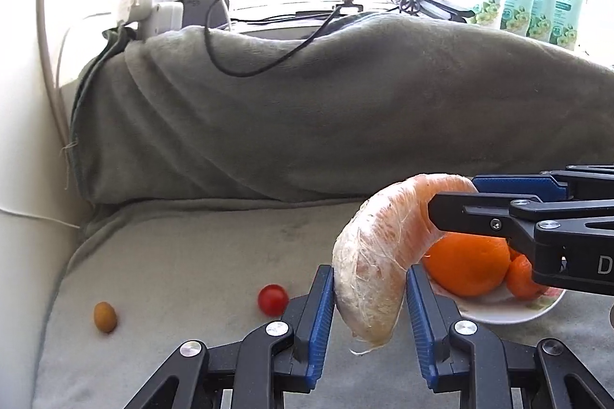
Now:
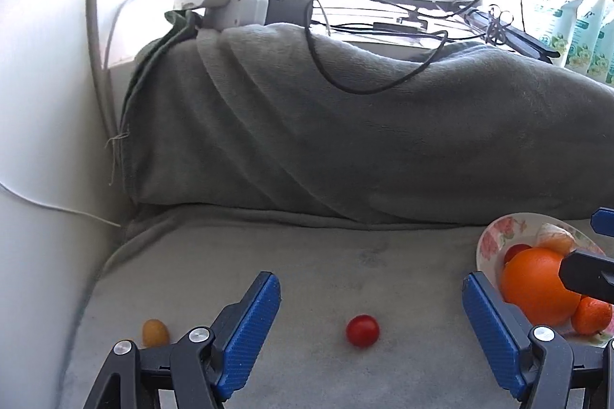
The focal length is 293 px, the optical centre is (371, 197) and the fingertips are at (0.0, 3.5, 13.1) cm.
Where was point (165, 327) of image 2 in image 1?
[113, 309]
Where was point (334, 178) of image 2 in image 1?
[249, 160]
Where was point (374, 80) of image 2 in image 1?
[260, 62]
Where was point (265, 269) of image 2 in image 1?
[196, 251]
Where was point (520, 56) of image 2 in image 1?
[424, 18]
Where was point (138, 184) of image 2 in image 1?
[90, 186]
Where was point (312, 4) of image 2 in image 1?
[221, 4]
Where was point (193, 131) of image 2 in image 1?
[130, 133]
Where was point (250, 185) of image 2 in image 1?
[182, 177]
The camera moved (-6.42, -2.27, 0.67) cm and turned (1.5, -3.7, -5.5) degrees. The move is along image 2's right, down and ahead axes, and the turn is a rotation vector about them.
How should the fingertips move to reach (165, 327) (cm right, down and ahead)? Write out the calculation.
Match in image 1: (113, 309)
Lens distortion: large, but it has little effect on this depth
Without the rotation = (113, 309) rotated by (-1.5, 3.7, 5.5) degrees = (133, 288)
Parallax in y = 288 - 327 = -39 px
Pixels from centre = 288 - 197 = 91 px
Depth = (focal length * move down - pixels from centre * move ahead) / parallax = (293 * (-2.27) - 91 * 0.67) / (-39) = (-665.11 - 60.97) / (-39) = -726.08 / (-39) = 18.6 cm
Right of the camera: about -17.6 cm
Down from the camera: about 11.1 cm
From the fingertips = (right, down, depth) - fingertips = (-17.6, 11.1, 18.6) - (0.0, 3.5, 13.1) = (-17.6, 7.6, 5.5) cm
Is that point where the fingertips would close? no
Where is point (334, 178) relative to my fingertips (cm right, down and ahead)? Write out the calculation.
Match in image 1: (249, 160)
Lens distortion: too large to triangulate
Depth: about 27.5 cm
Right of the camera: about -3.6 cm
Down from the camera: about -1.9 cm
From the fingertips = (right, down, depth) - fingertips = (-3.6, -1.9, 27.5) - (0.0, 3.5, 13.1) = (-3.6, -5.4, 14.4) cm
Is that point where the fingertips would close? no
